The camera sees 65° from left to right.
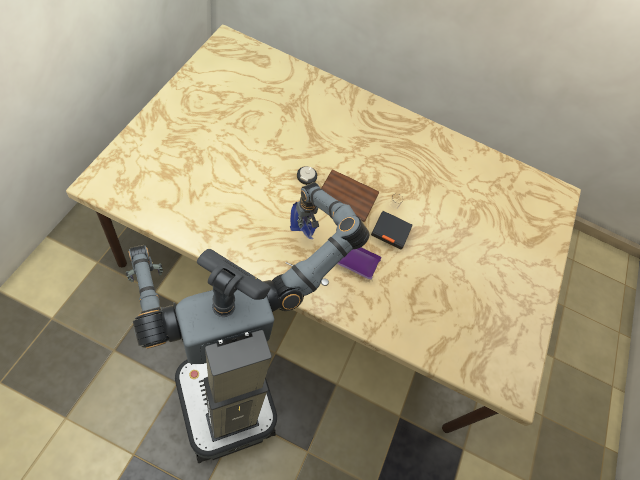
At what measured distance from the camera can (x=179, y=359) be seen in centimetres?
267.4

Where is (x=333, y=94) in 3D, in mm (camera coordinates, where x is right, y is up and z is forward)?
(74, 794, 2732)

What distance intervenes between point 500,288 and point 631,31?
1.444 meters

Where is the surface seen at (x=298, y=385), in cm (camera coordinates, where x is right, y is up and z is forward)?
(-11.6, -78.8, 271.3)

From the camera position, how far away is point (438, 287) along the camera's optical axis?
7.398 feet

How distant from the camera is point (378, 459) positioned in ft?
8.522

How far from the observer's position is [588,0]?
2.442 meters

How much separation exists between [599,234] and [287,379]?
2.422 m

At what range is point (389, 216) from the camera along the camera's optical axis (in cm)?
235.8

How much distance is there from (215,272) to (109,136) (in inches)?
81.49

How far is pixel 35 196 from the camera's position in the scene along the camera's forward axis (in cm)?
262.8

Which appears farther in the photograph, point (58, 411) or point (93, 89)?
point (93, 89)

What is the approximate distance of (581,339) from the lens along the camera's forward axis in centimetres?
314.8

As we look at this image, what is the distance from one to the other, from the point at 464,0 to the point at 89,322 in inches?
104.56

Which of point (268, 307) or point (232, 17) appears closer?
point (268, 307)

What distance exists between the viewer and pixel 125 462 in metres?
2.398

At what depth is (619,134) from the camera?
9.570 ft

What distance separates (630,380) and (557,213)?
1255mm

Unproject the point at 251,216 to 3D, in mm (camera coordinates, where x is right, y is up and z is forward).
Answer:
(-311, 107, 2271)

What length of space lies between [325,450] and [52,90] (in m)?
2.227

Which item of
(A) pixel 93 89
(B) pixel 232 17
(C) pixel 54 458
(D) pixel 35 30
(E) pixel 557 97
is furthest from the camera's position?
(B) pixel 232 17

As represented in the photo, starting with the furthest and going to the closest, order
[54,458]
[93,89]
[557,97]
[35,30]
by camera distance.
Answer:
[557,97] → [93,89] → [54,458] → [35,30]

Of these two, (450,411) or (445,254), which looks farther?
(450,411)
